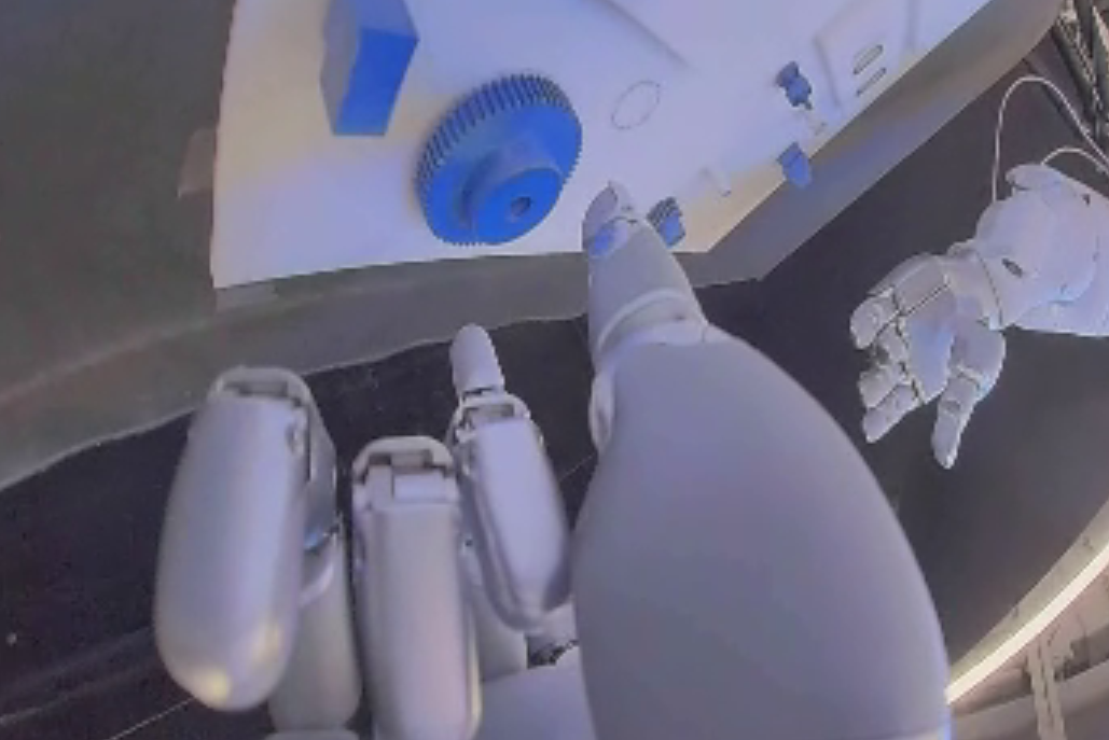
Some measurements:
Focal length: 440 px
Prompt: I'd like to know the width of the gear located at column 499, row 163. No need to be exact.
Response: 57 millimeters

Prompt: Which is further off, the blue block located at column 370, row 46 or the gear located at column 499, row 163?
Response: The gear

